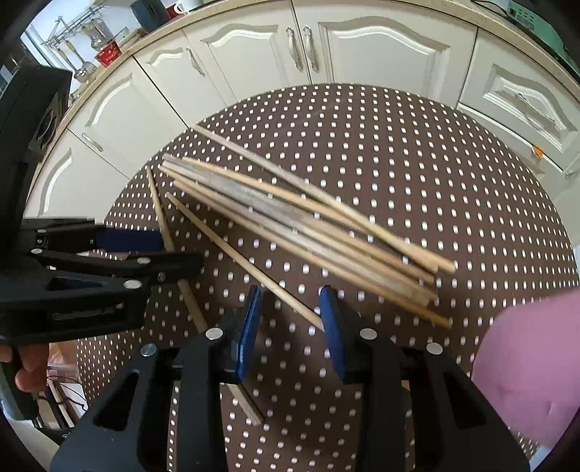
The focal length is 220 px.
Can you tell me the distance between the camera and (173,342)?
0.440 ft

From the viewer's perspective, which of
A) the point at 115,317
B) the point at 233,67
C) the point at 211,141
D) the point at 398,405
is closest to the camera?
the point at 398,405

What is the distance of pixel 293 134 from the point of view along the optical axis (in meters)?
0.17

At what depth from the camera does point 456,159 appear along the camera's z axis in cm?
13.2

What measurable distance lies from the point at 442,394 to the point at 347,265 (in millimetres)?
90

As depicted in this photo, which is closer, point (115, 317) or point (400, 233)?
point (115, 317)

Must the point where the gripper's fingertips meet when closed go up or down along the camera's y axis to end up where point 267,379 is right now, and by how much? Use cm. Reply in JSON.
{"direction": "down", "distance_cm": 4.9}

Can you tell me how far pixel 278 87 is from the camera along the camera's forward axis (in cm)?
59.5

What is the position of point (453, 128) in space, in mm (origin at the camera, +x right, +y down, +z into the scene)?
(145, -95, 140)

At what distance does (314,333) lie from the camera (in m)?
0.12

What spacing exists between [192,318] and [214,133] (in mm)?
169

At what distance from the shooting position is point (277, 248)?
0.461ft

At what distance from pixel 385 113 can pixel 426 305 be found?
15.6 cm

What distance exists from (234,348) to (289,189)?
0.11 meters

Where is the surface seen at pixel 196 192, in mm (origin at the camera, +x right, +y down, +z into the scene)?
(-76, -36, 171)

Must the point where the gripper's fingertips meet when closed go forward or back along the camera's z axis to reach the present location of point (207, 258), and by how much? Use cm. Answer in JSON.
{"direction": "forward", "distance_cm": 2.0}

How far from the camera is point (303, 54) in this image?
436 mm

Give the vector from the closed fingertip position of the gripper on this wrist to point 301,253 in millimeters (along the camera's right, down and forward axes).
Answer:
(6, -26, 5)

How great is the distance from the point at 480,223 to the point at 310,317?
133 millimetres

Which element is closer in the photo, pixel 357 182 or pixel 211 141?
pixel 357 182

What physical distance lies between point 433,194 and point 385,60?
0.45 meters

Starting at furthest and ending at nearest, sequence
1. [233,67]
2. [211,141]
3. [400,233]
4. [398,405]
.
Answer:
[233,67], [211,141], [400,233], [398,405]

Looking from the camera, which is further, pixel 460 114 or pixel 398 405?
pixel 460 114

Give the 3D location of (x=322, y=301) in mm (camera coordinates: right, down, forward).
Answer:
(17, 33, 111)

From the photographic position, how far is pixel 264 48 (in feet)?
1.49

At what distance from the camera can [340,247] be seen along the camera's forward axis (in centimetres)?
13.1

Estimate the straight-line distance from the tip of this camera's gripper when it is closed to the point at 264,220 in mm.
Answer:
54
